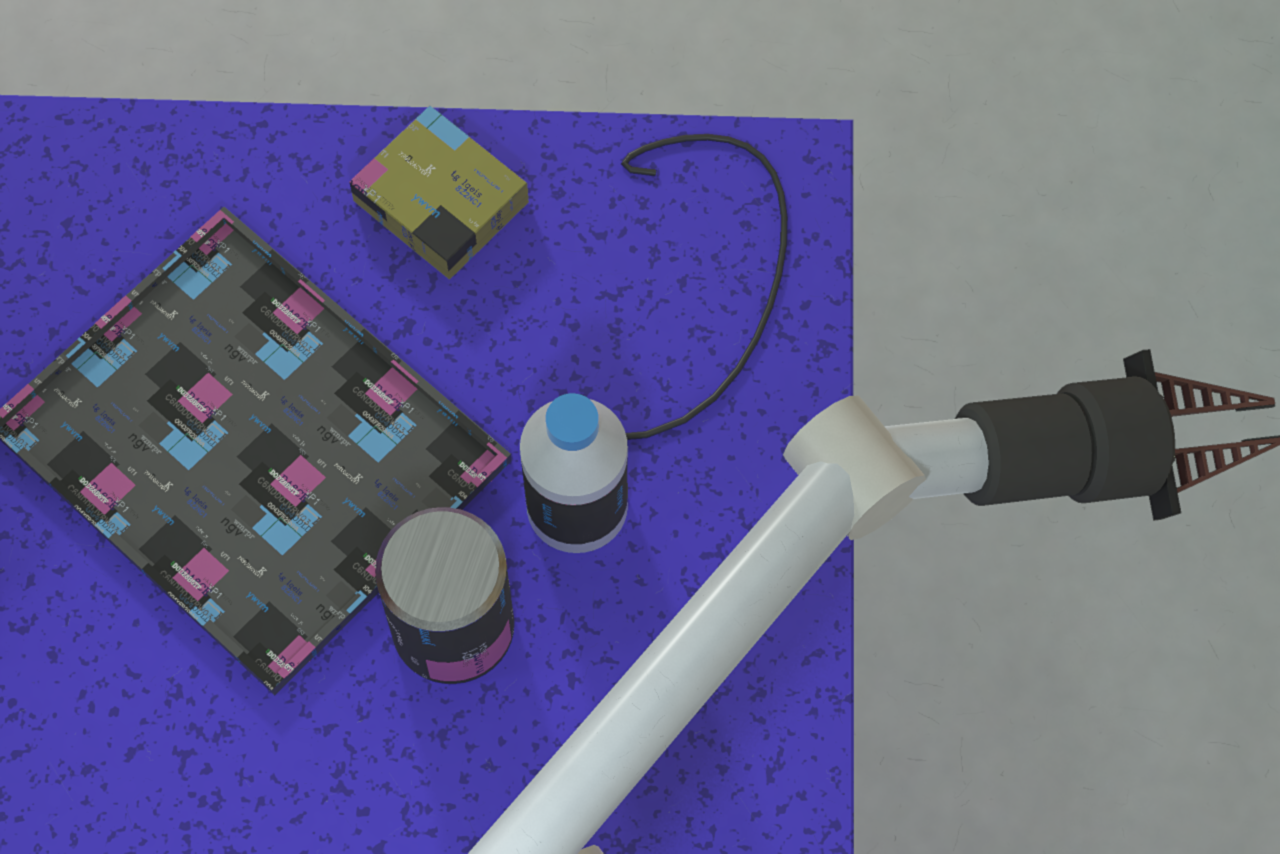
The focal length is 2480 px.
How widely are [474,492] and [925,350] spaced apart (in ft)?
3.56

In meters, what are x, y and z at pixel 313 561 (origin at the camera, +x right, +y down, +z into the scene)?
(-0.199, 0.082, 1.508)

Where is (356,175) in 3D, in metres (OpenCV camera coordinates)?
(-0.181, -0.161, 1.584)

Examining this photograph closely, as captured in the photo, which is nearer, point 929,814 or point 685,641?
point 685,641

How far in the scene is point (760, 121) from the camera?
163.1cm

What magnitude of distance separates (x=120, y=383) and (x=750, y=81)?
1.23 m

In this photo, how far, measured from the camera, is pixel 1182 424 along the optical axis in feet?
8.18

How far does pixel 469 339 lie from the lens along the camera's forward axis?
5.149 ft

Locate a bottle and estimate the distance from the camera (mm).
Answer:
[575,473], 1417 mm

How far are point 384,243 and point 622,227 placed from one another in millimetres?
154

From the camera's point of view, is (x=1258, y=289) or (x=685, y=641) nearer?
(x=685, y=641)

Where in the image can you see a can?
[446, 595]

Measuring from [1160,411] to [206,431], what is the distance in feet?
1.91

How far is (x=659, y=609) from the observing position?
150.0 centimetres

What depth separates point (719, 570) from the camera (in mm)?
1280

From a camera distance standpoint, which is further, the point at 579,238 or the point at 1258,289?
the point at 1258,289

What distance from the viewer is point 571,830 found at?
119.3 cm

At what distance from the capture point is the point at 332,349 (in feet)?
5.13

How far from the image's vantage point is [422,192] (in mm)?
1579
